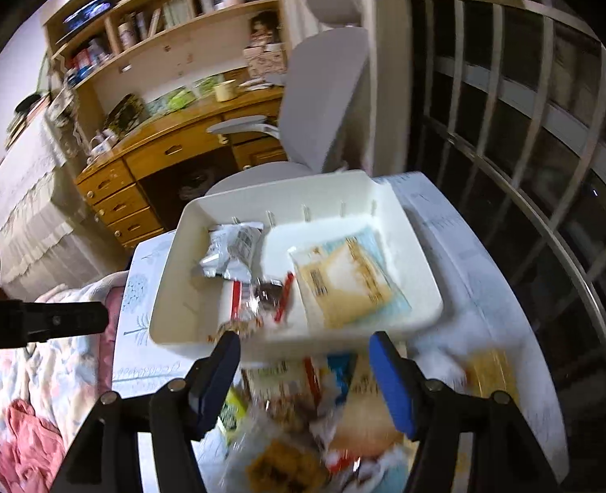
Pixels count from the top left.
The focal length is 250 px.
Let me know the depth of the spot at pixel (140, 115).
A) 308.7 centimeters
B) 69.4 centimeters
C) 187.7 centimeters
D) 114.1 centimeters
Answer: D)
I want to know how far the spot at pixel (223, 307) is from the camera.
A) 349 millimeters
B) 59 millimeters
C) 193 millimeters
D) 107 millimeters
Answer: A)
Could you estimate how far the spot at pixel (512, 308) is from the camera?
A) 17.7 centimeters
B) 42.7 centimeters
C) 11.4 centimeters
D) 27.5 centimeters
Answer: D)
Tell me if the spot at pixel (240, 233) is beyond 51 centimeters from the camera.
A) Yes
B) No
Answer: B)
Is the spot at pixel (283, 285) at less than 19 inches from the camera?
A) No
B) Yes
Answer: B)
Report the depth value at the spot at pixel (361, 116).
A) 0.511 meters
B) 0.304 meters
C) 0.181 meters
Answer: A)
